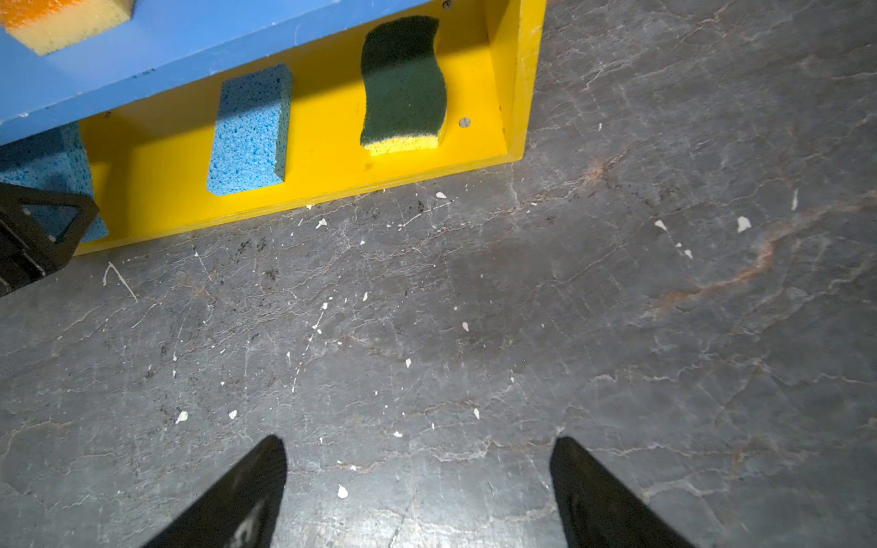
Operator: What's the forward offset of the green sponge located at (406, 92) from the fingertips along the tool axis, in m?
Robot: 0.22 metres
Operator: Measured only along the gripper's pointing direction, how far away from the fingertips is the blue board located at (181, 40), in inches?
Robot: 5 inches
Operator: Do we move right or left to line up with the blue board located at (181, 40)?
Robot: left
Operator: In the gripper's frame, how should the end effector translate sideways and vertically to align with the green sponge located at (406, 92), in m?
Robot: left 0.01 metres, up 0.10 metres
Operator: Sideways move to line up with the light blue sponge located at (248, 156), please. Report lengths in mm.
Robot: left 156 millimetres
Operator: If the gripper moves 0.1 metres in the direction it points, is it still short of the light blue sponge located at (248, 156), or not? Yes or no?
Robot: yes
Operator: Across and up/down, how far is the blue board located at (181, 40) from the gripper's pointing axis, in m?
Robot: left 0.12 metres, up 0.12 metres
